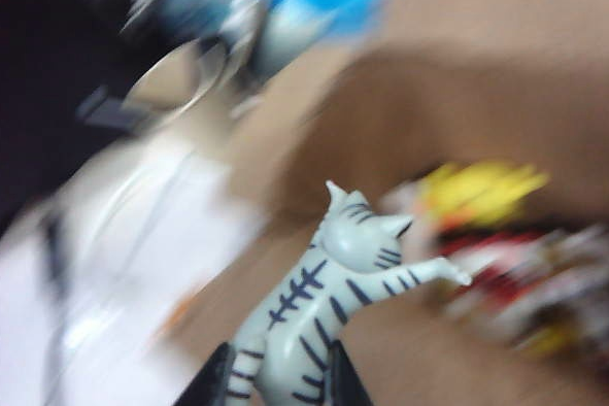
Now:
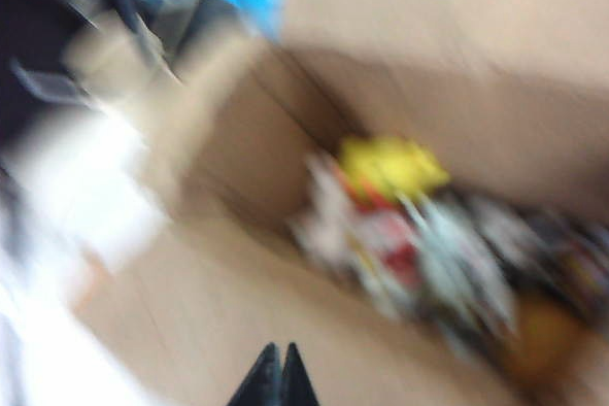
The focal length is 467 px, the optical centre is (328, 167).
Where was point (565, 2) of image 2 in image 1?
out of view
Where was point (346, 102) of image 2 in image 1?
[440, 118]
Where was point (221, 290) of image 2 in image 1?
hidden
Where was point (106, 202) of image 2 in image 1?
[157, 233]
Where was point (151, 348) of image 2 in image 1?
hidden
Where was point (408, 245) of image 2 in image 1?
[509, 269]
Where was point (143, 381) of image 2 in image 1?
out of view
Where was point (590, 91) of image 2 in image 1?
out of view
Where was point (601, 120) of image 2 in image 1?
out of view
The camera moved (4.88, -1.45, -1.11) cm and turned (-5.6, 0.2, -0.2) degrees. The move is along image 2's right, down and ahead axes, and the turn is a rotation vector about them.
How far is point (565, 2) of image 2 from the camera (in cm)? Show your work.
Match in image 1: out of view, so can't triangulate
Depth by eye ≈ 15.7 cm
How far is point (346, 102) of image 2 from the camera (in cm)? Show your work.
Match in image 1: (440, 118)
Lens distortion: small
Without the rotation = (440, 118) rotated by (5.6, -0.2, 0.2) degrees = (440, 72)
Shift in x = 440 − 346 = 94 px
Pixels from centre = 440 − 328 = 112 px
Depth = (focal length × move right − pixels from centre × move ahead) ÷ shift = (467 × 4.88 − 112 × (-1.11)) ÷ 94 = (2278.96 − (-124.32)) ÷ 94 = 2403.28 ÷ 94 = 25.6 cm
